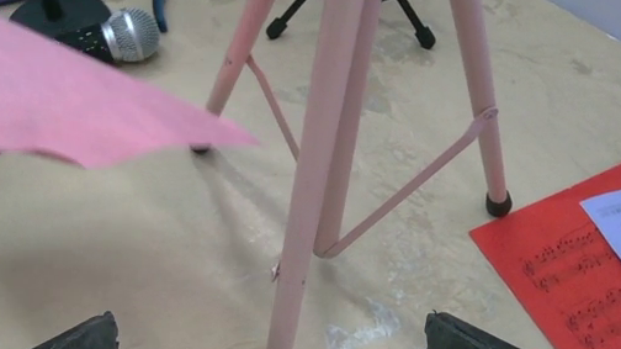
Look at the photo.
Project the centers of the red page at (547, 250) and the black-silver microphone at (122, 41) onto the image's horizontal axis. Which end of the resulting interval, right or left, comes from the red page at (547, 250)?
right
Scanning the camera image from right to left, does the black-silver microphone at (122, 41) show up later than the gripper?
yes
If the gripper's shell got scuffed by the red page at (547, 250), which side, right or left in the camera's view, would the scuff least likely be on?
left
